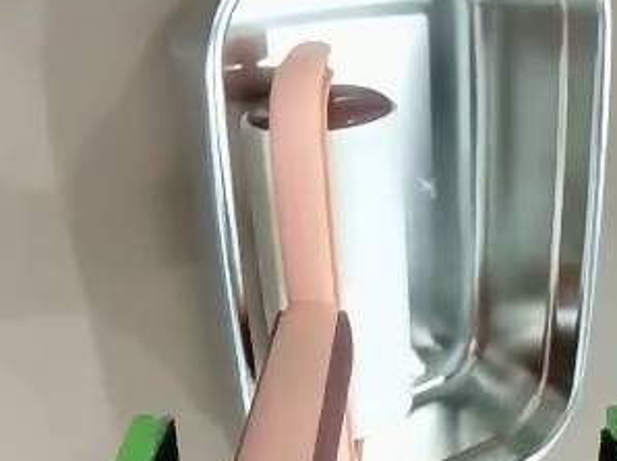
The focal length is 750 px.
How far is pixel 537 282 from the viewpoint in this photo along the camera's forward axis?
26.2 cm

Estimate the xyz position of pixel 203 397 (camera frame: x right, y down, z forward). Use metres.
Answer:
(-0.036, 0.057, 0.250)

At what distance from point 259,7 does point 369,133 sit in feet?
0.176

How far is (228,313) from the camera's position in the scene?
0.589ft

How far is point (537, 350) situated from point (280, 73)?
0.154 m

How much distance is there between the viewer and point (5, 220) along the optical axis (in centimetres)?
20.1

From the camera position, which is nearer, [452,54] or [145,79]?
[145,79]

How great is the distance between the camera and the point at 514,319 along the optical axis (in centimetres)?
27.6

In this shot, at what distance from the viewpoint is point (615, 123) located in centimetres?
30.6

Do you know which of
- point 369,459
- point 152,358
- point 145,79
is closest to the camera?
point 145,79

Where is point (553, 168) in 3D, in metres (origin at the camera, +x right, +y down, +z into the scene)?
(0.081, -0.021, 0.240)

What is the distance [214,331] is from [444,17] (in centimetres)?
13.0

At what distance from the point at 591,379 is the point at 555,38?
20.1 cm

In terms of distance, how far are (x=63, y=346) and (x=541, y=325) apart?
0.543 ft

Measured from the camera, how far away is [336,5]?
226 millimetres

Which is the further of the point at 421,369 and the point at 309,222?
the point at 421,369

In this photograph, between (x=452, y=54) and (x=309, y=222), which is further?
(x=452, y=54)

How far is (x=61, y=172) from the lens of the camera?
8.05 inches

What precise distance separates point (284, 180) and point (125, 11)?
0.072 metres

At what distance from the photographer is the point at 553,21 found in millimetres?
220

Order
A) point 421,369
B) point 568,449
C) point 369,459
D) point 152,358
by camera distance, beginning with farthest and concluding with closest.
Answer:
point 568,449
point 421,369
point 369,459
point 152,358

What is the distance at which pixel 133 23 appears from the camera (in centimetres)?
20.1

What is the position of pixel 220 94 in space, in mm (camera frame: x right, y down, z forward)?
(-19, -29, 159)
